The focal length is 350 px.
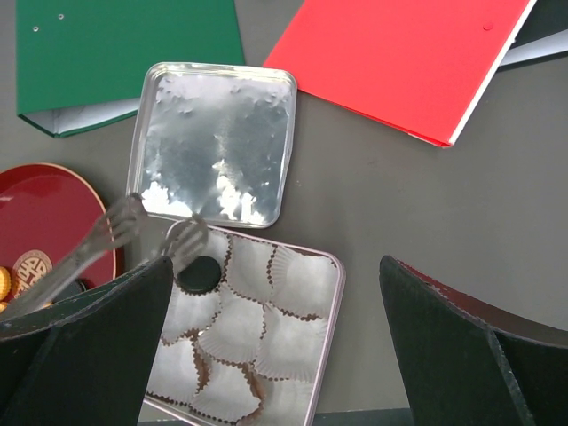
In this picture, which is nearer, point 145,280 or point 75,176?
point 145,280

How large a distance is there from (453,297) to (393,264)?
0.037 meters

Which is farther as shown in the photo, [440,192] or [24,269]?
[24,269]

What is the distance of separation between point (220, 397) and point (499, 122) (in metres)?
0.394

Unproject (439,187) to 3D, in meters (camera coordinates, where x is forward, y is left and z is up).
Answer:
(0.354, -0.159, 0.029)

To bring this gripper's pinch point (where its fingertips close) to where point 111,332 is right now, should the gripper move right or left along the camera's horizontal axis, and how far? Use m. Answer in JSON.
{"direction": "left", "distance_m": 0.044}

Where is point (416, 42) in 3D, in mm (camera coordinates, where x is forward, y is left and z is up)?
(358, -138, 180)

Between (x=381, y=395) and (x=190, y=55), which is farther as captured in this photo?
(x=190, y=55)

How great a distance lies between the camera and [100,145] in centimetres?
47.3

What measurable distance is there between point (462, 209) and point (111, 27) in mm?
479

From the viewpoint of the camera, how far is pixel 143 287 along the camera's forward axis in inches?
4.60

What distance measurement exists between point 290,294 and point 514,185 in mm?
244

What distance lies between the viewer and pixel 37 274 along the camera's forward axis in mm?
453

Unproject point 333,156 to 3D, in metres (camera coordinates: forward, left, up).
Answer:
(0.389, -0.055, 0.066)

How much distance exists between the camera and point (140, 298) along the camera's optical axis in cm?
11.4

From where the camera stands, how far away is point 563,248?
0.317 m

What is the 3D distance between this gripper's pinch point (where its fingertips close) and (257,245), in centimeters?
20.9

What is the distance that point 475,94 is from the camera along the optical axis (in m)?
0.315

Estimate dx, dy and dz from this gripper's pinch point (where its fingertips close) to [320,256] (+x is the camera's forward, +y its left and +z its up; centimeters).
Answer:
(19.0, -3.9, -1.9)

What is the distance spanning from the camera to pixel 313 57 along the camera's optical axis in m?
0.408

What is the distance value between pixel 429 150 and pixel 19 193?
21.45 inches

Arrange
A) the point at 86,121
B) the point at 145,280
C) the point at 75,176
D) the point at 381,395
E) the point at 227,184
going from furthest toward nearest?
the point at 86,121 → the point at 75,176 → the point at 227,184 → the point at 381,395 → the point at 145,280

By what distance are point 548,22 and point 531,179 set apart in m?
0.147

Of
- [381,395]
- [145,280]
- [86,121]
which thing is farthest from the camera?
[86,121]

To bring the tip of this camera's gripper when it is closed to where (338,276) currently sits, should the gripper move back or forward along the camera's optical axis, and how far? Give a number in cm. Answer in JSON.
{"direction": "forward", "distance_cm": 16.9}

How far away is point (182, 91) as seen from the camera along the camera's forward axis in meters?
0.423

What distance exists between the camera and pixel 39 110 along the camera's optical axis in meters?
0.420
